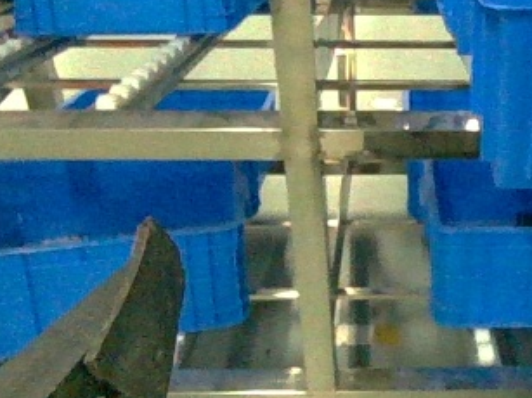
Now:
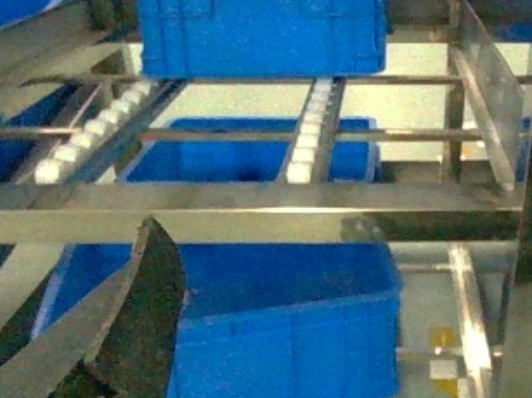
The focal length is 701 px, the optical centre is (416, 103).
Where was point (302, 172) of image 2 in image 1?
[109, 101]
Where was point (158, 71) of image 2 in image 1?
[29, 29]
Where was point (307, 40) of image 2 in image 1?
[161, 1]
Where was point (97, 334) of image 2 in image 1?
on the gripper
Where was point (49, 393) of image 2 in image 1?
on the gripper
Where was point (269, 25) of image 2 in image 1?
out of view
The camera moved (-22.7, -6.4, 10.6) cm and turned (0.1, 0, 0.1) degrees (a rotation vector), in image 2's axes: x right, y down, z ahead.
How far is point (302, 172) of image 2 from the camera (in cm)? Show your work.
In image 1: (109, 101)
Lens distortion: small
Without the rotation = (109, 101) rotated by (-0.1, 0, -0.1) degrees = (109, 103)
Parallax in x = 109 - 302 = -193 px
Pixels from centre = 109 - 416 = -307 px
Depth = (focal length * move right - pixels from centre * move ahead) / parallax = (701 * (-22.7) - (-307) * 10.6) / (-193) = (-15912.7 - (-3254.2)) / (-193) = -12658.5 / (-193) = 65.6 cm
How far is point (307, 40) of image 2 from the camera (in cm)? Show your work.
In image 1: (161, 1)
Lens distortion: small
Without the rotation = (161, 1) rotated by (-0.1, 0, -0.1) degrees = (161, 3)
Parallax in x = 161 - 307 = -146 px
Pixels from centre = 161 - 416 = -255 px
Depth = (focal length * move right - pixels from centre * move ahead) / parallax = (701 * (-22.7) - (-255) * 10.6) / (-146) = (-15912.7 - (-2703)) / (-146) = -13209.7 / (-146) = 90.5 cm
